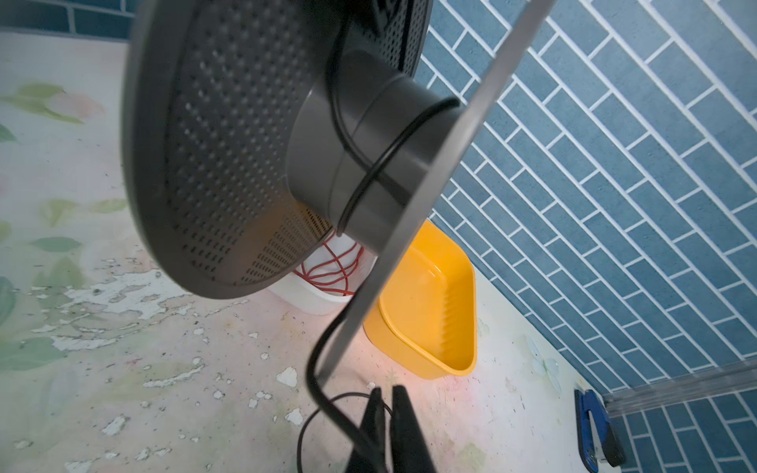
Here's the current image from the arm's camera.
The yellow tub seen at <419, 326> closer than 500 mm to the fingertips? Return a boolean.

True

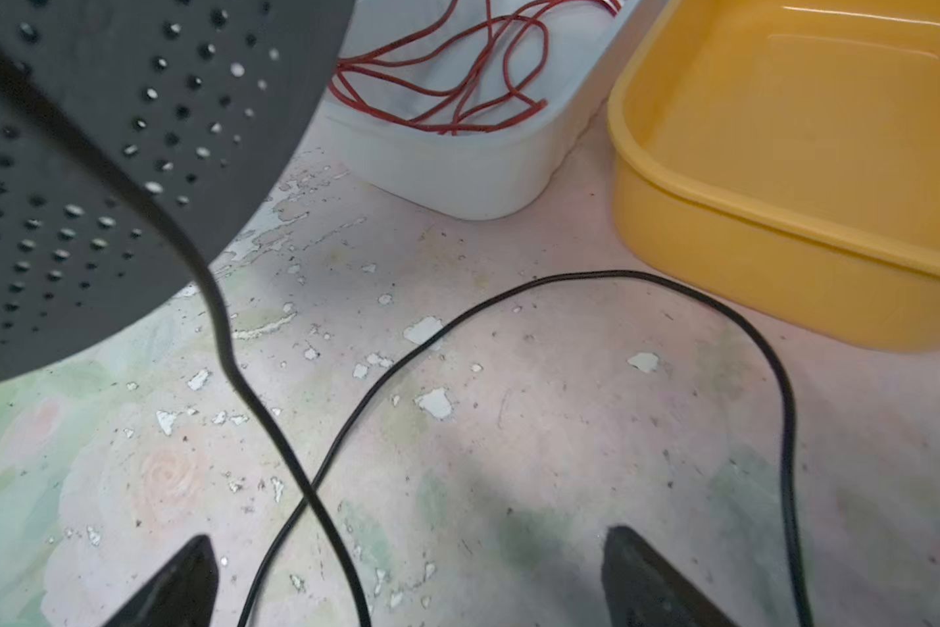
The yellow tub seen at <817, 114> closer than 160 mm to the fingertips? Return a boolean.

False

